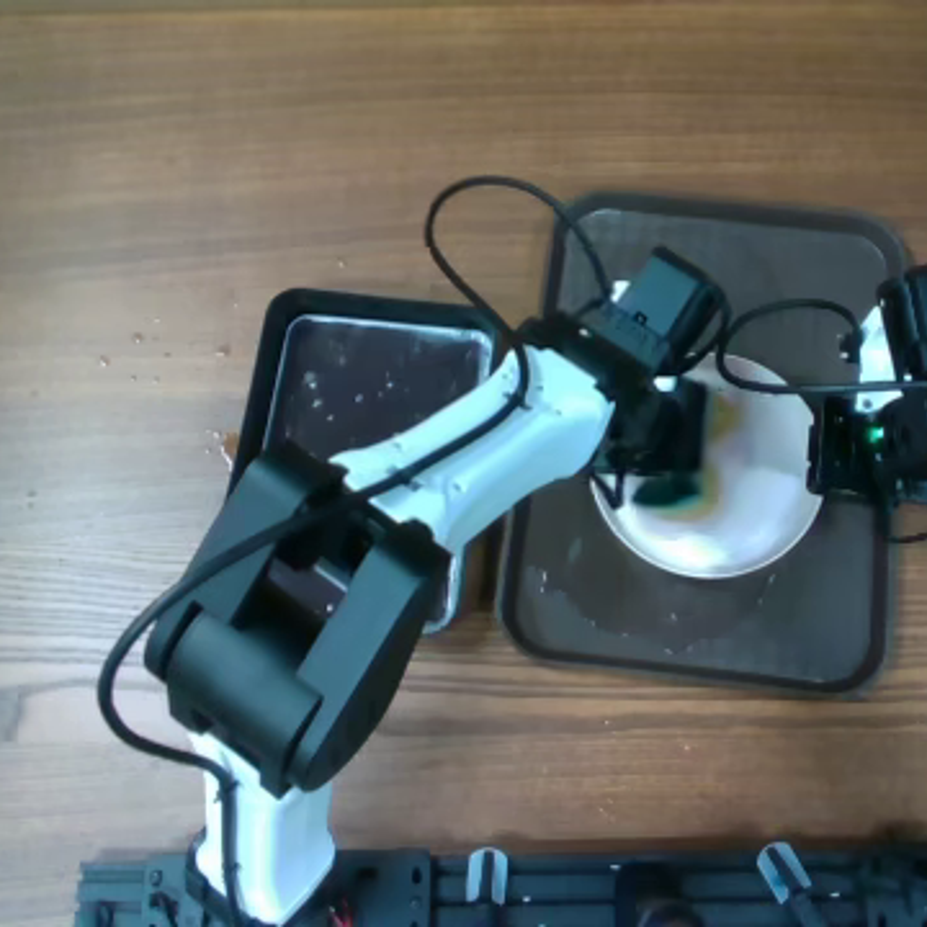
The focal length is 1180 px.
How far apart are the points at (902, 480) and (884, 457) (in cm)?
2.1
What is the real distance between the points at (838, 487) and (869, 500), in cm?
3.4
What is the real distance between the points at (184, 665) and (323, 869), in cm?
24.0
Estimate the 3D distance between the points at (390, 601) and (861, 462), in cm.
44.0
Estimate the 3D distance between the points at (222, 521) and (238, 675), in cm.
6.4
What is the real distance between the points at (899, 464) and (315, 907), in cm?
45.8
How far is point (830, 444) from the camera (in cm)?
81.4
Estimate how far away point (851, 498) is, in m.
0.830
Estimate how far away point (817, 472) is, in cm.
81.6
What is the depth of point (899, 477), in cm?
79.0
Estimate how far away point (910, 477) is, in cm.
78.3
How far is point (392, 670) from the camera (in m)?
0.499
